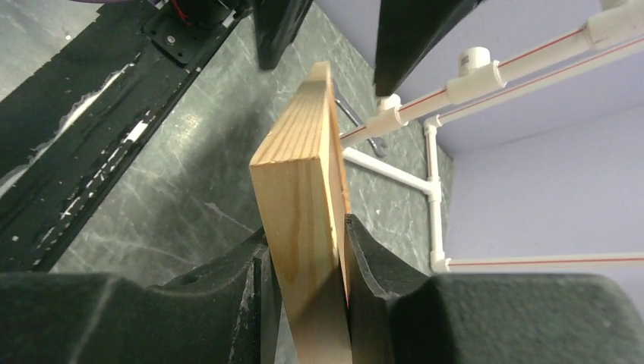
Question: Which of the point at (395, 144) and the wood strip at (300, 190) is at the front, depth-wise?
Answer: That's the wood strip at (300, 190).

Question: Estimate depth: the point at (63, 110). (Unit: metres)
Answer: The depth is 0.362 m.

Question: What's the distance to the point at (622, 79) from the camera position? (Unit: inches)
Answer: I'd say 26.8 in.

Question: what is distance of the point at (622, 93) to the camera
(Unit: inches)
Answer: I'd say 27.8 in.

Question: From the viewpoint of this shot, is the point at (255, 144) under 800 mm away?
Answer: Yes

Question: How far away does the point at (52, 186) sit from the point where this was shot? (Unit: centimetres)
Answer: It's about 34.6 cm away.

